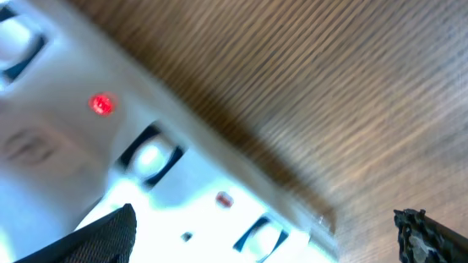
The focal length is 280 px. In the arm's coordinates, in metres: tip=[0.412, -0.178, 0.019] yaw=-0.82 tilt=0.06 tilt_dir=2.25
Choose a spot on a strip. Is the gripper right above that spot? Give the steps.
Strip: pixel (160, 180)
Spot straight below the gripper: (270, 189)
Gap right in the image ≈ -0.041 m
Gap up in the image ≈ 0.008 m
Image right, in the arm's axes = (cos(yaw), sin(yaw)) = (cos(-0.82), sin(-0.82)) = (0.682, -0.731)
Image up, in the arm's axes = (-sin(yaw), cos(yaw)) = (0.731, 0.682)
Move = gap right × image right + gap up × image up = -0.041 × (0.682, -0.731) + 0.008 × (0.731, 0.682) = (-0.022, 0.035) m
Target = tip + move = (0.412, -0.178) + (-0.022, 0.035) = (0.390, -0.143) m
Length of the move = √((-0.022)² + 0.035²) = 0.041 m
Lined up (within 0.02 m)? 0.041 ≥ 0.02, so no
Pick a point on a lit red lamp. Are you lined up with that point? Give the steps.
Lit red lamp: pixel (100, 104)
Spot straight below the gripper: (270, 189)
Gap right in the image ≈ -0.056 m
Gap up in the image ≈ 0.038 m
Image right, in the arm's axes = (cos(yaw), sin(yaw)) = (cos(-0.82), sin(-0.82)) = (0.682, -0.731)
Image up, in the arm's axes = (-sin(yaw), cos(yaw)) = (0.731, 0.682)
Move = gap right × image right + gap up × image up = -0.056 × (0.682, -0.731) + 0.038 × (0.731, 0.682) = (-0.010, 0.067) m
Target = tip + move = (0.412, -0.178) + (-0.010, 0.067) = (0.402, -0.111) m
Length of the move = √((-0.010)² + 0.067²) = 0.068 m
Lined up (within 0.02 m)? 0.068 ≥ 0.02, so no
